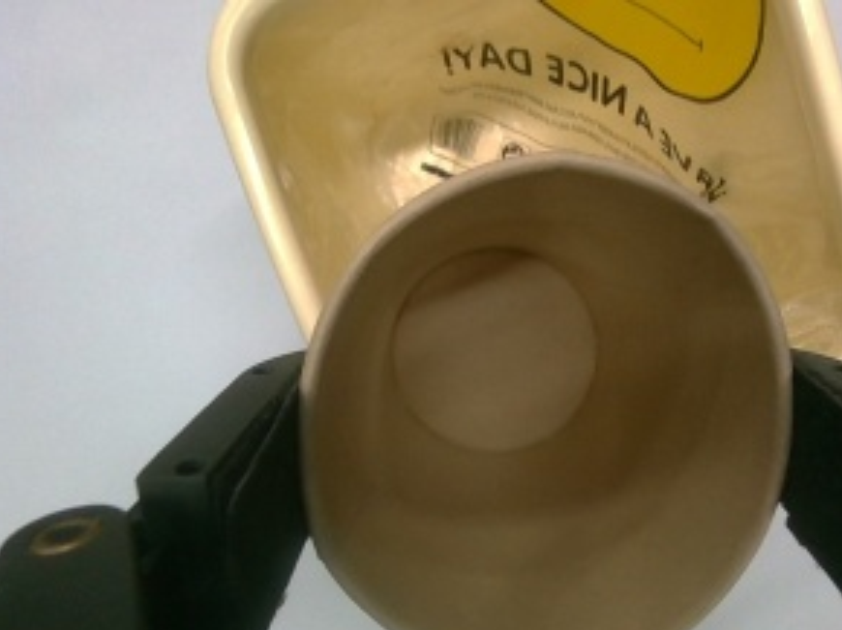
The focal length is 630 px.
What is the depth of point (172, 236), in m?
0.293
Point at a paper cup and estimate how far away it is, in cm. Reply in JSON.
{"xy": [544, 416], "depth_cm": 16.5}
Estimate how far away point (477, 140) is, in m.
0.288
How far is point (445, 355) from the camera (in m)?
0.163
